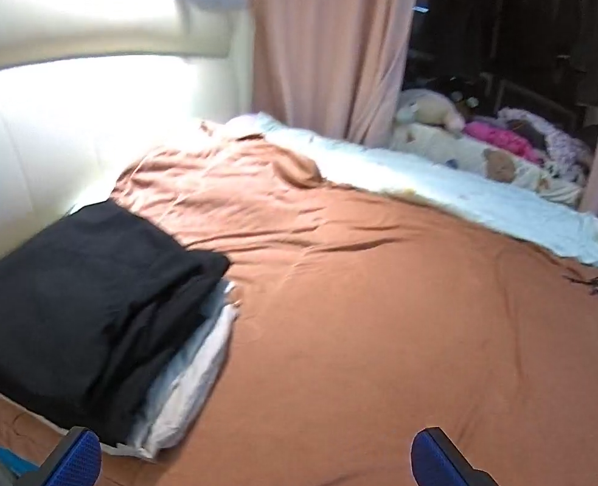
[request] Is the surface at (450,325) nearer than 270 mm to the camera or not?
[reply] no
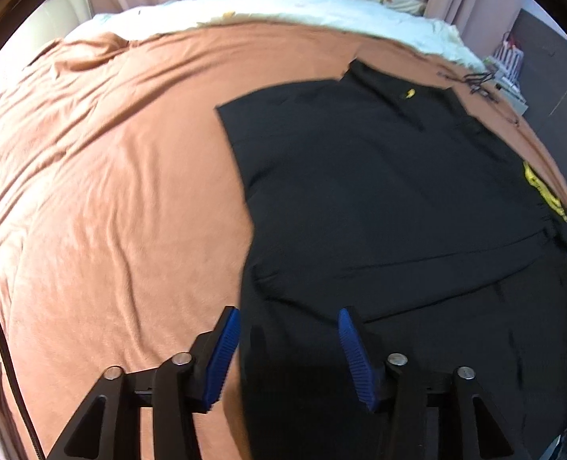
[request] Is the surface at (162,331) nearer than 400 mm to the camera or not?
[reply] yes
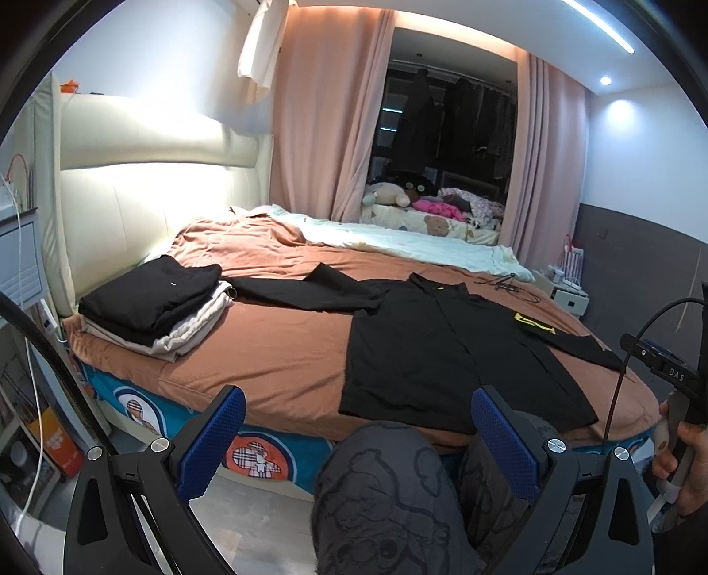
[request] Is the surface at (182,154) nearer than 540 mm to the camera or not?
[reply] no
